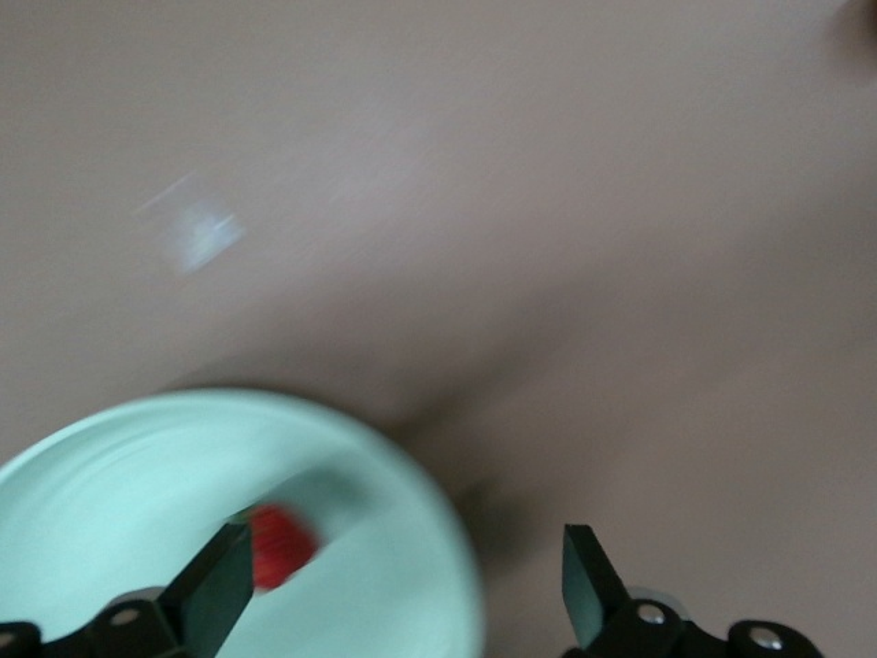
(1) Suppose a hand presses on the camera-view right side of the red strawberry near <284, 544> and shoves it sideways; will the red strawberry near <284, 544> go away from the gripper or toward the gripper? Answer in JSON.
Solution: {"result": "away from the gripper"}
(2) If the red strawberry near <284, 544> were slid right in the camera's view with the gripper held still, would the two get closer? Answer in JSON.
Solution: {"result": "yes"}
